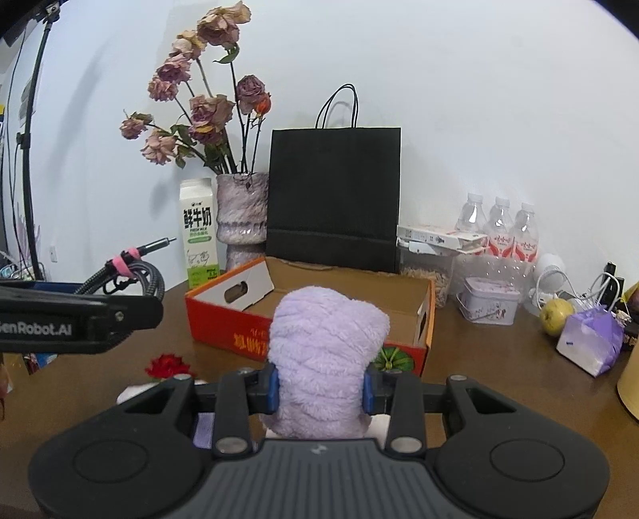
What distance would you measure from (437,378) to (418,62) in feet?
1.986

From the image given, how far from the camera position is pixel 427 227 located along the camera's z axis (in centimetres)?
53.8

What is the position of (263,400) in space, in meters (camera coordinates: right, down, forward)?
(-0.019, 0.038, 0.094)

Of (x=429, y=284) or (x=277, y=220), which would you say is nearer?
(x=429, y=284)

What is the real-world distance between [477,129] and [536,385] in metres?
0.490

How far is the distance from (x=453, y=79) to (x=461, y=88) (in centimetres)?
2.6

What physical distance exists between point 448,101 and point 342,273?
1.397 ft

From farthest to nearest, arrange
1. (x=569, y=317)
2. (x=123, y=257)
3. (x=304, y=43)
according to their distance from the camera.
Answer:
(x=304, y=43), (x=569, y=317), (x=123, y=257)

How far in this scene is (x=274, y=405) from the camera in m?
0.097

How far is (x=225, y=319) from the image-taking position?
369mm

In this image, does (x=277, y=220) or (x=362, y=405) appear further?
(x=277, y=220)

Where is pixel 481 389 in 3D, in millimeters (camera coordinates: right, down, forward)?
(49, 31, 77)

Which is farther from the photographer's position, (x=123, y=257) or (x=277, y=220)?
(x=277, y=220)

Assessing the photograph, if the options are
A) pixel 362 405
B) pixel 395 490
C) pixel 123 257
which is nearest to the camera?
pixel 395 490

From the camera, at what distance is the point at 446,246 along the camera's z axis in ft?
1.518

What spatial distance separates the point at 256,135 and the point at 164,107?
0.361m

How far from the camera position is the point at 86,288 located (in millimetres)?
179

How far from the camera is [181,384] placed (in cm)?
8.2

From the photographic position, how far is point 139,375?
0.326 metres

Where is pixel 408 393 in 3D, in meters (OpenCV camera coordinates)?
(0.026, 0.031, 0.081)

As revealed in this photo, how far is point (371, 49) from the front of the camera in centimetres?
48.1

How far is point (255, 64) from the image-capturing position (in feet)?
1.834

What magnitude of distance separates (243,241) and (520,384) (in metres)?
0.549
